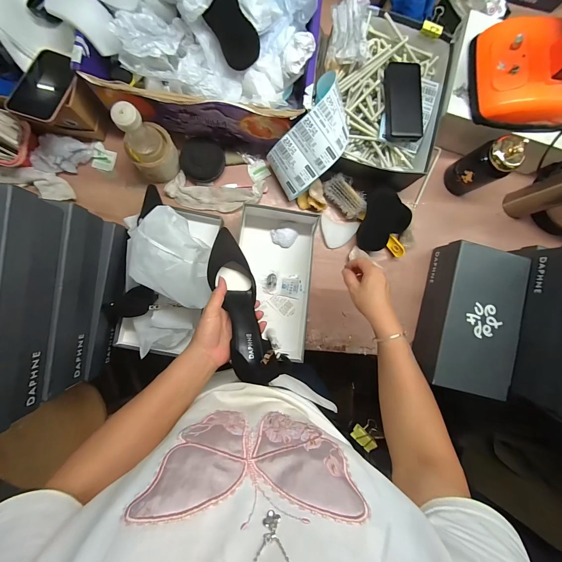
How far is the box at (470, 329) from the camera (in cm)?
60.2
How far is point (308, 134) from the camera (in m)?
0.530
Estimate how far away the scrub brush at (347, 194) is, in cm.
62.2
